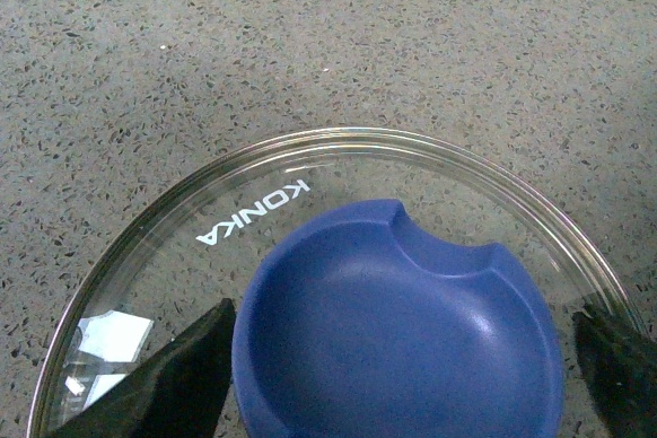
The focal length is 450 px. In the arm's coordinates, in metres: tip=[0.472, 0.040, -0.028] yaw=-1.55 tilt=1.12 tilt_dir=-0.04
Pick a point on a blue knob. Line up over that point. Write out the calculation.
Blue knob: at (396, 342)
Going straight down, the gripper lands at: (399, 318)
Error right in the picture: about -0.003 m
Error up in the picture: about -0.010 m
Picture right, in the arm's axes = (cos(yaw), sin(yaw)) = (cos(-1.55), sin(-1.55)) = (0.021, -1.000)
Picture up, in the arm's axes = (-sin(yaw), cos(yaw)) = (1.000, 0.021)
Move = error right * picture right + error up * picture up = -0.003 * (0.021, -1.000) + (-0.010) * (1.000, 0.021) = (-0.010, 0.003) m
New position = tip + move = (0.472, 0.040) + (-0.010, 0.003) = (0.462, 0.043) m
Length of the move = sqrt((-0.010)^2 + 0.003^2) = 0.010 m
Lined up before the move (within 0.02 m)? 0.010 < 0.02, so yes
